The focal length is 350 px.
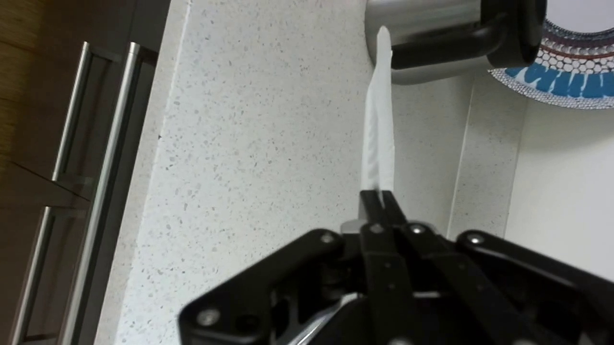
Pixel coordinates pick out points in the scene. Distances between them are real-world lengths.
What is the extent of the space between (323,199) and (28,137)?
0.623 metres

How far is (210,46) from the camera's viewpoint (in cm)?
29.7

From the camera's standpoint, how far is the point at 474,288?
3.47 inches

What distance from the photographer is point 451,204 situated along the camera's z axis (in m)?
0.728

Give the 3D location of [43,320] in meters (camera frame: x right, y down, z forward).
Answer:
(-0.318, 0.176, 0.422)

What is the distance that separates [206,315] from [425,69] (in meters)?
0.424

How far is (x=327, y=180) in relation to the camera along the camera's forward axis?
42.9 centimetres

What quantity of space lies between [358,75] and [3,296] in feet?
1.969

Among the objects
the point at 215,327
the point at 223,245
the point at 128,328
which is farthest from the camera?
the point at 223,245

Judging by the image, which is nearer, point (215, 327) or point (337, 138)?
point (215, 327)

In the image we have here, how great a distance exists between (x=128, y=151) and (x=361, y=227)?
27.0cm

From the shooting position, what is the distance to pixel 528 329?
7.2 centimetres

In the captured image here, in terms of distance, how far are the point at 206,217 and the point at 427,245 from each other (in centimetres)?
23.5

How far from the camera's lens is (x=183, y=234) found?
29.7cm

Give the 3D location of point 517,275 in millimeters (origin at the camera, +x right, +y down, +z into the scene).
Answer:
(63, 30, 106)

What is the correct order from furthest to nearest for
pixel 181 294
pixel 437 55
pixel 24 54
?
pixel 24 54
pixel 437 55
pixel 181 294

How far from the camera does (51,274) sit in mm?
421

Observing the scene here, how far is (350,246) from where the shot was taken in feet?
0.409

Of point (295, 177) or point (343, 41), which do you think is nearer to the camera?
point (295, 177)

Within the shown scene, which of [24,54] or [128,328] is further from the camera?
[24,54]

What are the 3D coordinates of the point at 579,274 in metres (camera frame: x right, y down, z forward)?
(0.077, 0.029, 0.101)

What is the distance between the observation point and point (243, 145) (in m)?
0.332

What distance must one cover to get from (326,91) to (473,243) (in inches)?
12.59
